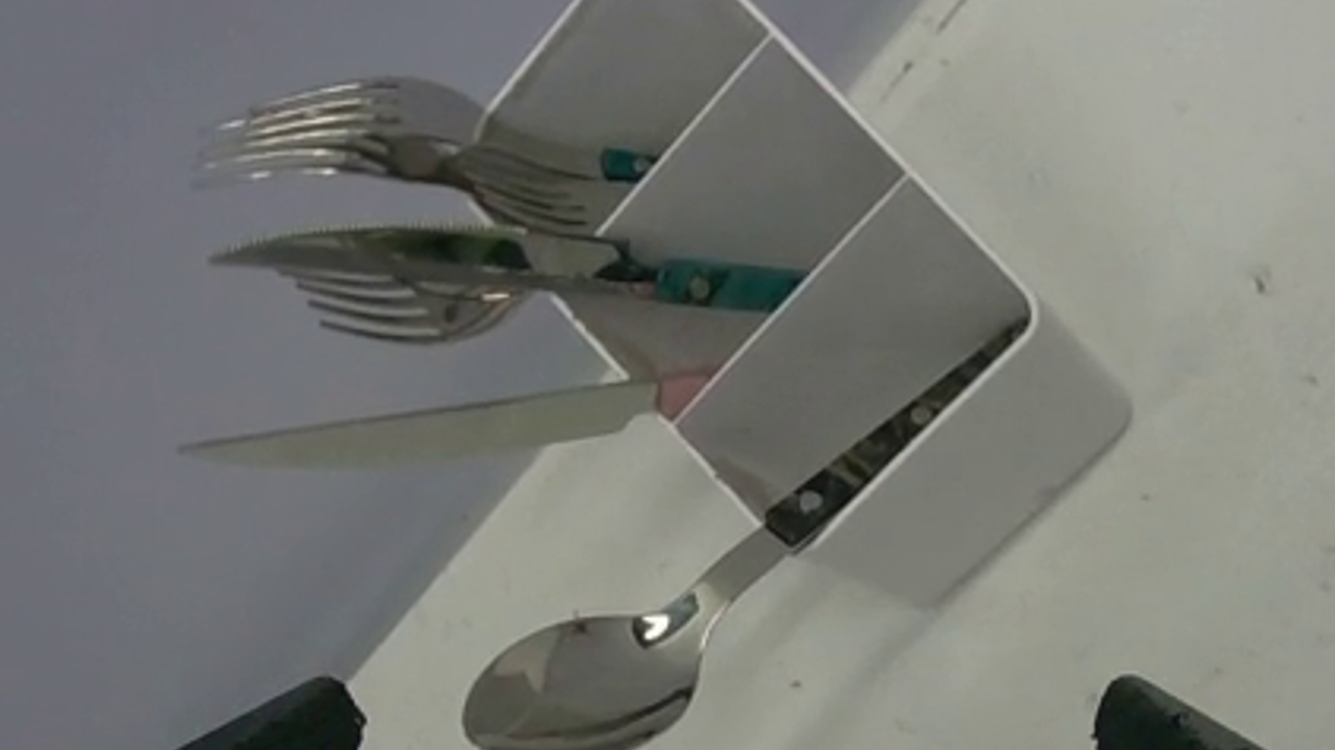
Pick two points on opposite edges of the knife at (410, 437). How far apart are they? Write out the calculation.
True span ~ 11.9 cm
Edges: (231, 462), (692, 398)
Apparent span = sqrt((692 - 231)**2 + (462 - 398)**2) = 465 px
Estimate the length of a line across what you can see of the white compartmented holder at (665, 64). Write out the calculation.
True span ~ 19.6 cm
Edges: (541, 43), (1012, 530)
Apparent span = sqrt((1012 - 541)**2 + (530 - 43)**2) = 678 px
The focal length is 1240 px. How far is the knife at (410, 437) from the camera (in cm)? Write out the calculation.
Depth = focal length * true span / apparent span = 1240 * 11.9 / 465 = 31.7 cm
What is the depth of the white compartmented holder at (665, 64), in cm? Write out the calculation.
Depth = focal length * true span / apparent span = 1240 * 19.6 / 678 = 35.8 cm
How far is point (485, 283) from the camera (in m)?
0.342
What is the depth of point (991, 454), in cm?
33.7
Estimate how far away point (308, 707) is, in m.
0.143
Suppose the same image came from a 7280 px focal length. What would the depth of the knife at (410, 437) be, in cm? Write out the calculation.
Depth = focal length * true span / apparent span = 7280 * 11.9 / 465 = 186.3 cm
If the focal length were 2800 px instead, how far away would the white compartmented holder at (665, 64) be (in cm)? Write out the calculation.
Depth = focal length * true span / apparent span = 2800 * 19.6 / 678 = 80.9 cm
